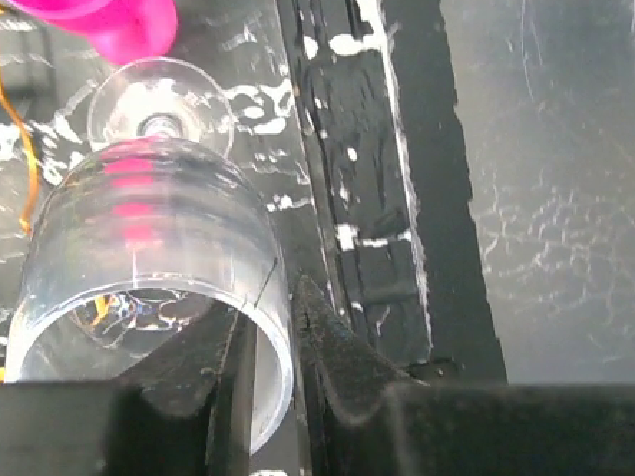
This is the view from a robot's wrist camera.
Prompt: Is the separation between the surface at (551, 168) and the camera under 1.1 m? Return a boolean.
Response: true

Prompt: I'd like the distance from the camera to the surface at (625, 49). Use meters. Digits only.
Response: 0.484

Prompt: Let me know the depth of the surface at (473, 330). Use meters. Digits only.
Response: 0.499

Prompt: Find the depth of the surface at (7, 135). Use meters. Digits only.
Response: 0.442

